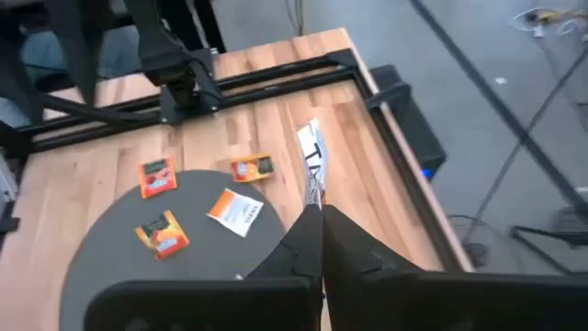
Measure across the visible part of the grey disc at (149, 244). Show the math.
Real size ≈ 35.4 cm
Endpoints: (68, 271), (270, 205)
Size in the image = sqrt((270 - 68)^2 + (271 - 205)^2) = 213 px
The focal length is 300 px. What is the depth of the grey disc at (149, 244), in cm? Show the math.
Distance from the camera = focal length * real size / size in the image = 300 * 35.4 / 213 = 49.9 cm
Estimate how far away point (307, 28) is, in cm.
206.3
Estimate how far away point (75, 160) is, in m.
0.615
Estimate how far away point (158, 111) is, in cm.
63.6
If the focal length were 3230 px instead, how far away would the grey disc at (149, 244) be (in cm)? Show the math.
Distance from the camera = focal length * real size / size in the image = 3230 * 35.4 / 213 = 536.8 cm
